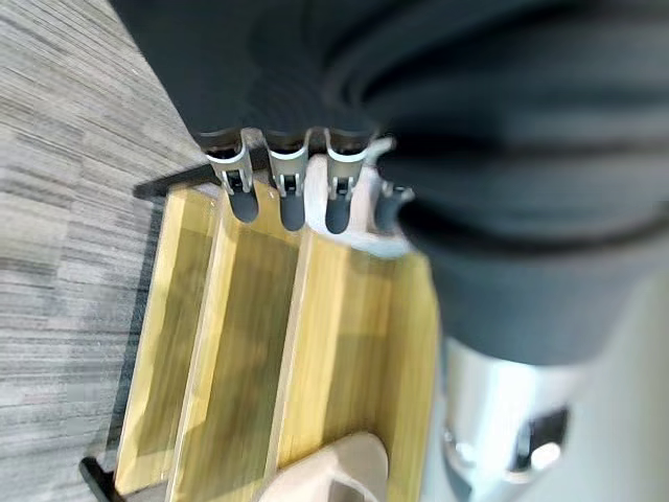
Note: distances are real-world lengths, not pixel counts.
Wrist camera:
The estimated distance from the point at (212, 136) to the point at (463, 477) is 0.120 m.
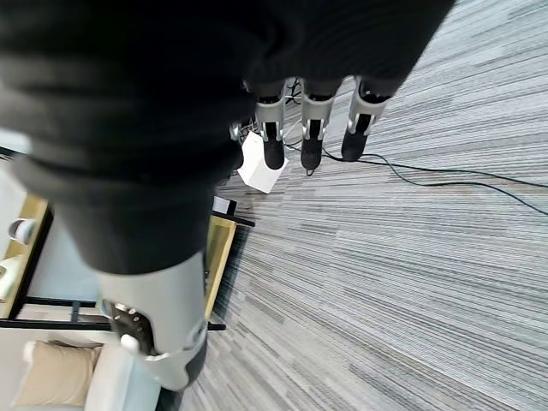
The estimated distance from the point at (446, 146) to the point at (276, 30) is 0.834 m.
